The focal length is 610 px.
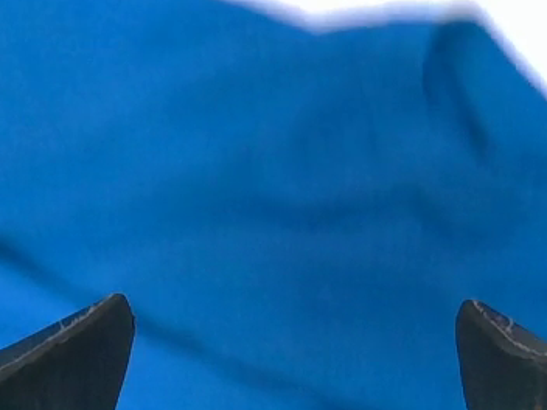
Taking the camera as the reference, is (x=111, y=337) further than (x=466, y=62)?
No

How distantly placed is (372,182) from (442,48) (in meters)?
0.062

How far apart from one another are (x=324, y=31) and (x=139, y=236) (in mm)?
129

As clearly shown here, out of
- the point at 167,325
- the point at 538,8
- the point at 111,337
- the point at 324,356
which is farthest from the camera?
the point at 167,325

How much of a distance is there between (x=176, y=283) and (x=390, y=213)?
10.9 centimetres

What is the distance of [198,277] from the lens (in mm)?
292

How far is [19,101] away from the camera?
0.312 meters

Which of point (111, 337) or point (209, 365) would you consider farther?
point (209, 365)

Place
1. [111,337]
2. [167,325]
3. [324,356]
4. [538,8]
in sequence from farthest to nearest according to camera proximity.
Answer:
[167,325]
[324,356]
[538,8]
[111,337]

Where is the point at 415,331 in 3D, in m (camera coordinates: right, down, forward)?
(0.063, 0.056, 0.262)

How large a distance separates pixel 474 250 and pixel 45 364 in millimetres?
192

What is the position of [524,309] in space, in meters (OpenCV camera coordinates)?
(0.108, 0.045, 0.252)

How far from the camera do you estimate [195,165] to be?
28.5 centimetres

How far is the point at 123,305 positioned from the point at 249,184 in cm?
13.9

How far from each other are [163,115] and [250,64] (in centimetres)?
4.8

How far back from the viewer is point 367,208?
0.860 ft

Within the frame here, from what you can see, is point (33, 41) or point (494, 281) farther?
point (33, 41)

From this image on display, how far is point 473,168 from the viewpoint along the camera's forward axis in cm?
24.8

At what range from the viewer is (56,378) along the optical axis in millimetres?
109

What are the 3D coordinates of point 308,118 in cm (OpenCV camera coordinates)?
(1.5, -3.7, 26.7)

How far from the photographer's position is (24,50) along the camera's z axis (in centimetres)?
30.8

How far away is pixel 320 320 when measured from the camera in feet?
0.904

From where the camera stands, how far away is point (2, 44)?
1.024ft
